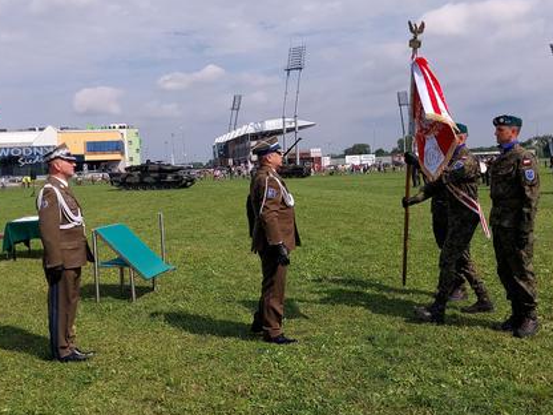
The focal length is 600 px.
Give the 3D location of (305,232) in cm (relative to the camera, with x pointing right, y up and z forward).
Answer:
(66, -56, 1363)

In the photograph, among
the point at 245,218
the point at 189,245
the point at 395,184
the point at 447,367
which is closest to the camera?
the point at 447,367

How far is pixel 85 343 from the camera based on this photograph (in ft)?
19.7

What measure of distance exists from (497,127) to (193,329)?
3721mm

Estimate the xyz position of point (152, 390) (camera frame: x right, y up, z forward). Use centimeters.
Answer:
(-96, -142, 467)

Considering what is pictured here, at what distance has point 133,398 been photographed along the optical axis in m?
4.54

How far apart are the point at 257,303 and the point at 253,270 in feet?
7.15

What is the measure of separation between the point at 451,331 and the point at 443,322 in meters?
0.33

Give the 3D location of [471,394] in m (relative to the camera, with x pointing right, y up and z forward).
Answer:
(1.40, -1.34, 4.26)

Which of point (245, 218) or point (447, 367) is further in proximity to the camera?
point (245, 218)

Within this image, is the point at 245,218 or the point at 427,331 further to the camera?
the point at 245,218

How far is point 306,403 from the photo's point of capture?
4246mm

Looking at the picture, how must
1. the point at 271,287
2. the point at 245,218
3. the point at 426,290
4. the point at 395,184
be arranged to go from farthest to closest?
the point at 395,184, the point at 245,218, the point at 426,290, the point at 271,287

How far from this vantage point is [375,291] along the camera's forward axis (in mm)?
7639

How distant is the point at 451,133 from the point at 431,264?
3398 millimetres

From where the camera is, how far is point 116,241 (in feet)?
25.2

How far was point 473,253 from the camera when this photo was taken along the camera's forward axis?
33.0 feet

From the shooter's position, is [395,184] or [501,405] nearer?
[501,405]

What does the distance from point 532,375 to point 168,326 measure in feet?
12.1

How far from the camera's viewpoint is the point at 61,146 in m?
5.44

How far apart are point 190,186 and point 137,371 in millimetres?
37508

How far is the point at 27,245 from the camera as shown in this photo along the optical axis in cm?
1186

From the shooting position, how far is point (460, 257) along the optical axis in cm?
650
